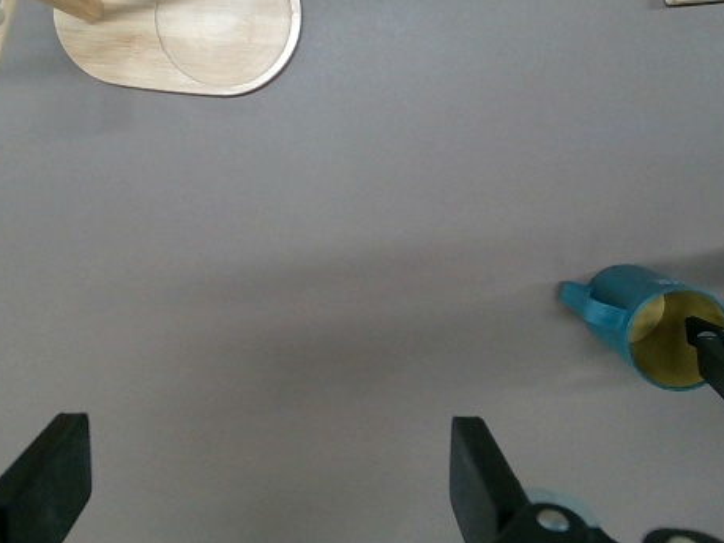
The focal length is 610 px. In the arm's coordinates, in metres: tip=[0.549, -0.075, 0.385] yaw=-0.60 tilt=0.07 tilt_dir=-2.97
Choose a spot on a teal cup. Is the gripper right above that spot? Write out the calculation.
Teal cup: at (633, 307)
Going straight down, the gripper lands at: (321, 205)
Error right in the picture ≈ 0.236 m
Error up in the picture ≈ -0.064 m
Picture right, in the arm's axes = (cos(yaw), sin(yaw)) = (cos(-0.60), sin(-0.60)) = (0.825, -0.565)
Picture up, in the arm's axes = (-sin(yaw), cos(yaw)) = (0.565, 0.825)
Move = error right × picture right + error up × picture up = 0.236 × (0.825, -0.565) + (-0.064) × (0.565, 0.825) = (0.159, -0.186) m
Goal = tip + move = (0.549, -0.075) + (0.159, -0.186) = (0.708, -0.261) m
Length of the move = √(0.159² + (-0.186)²) = 0.245 m
Lined up (within 0.02 m)? 0.245 ≥ 0.02, so no
